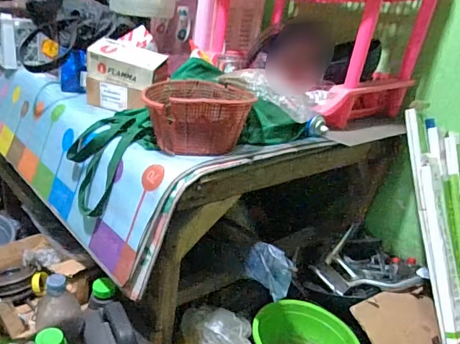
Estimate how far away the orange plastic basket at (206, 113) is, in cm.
75.9
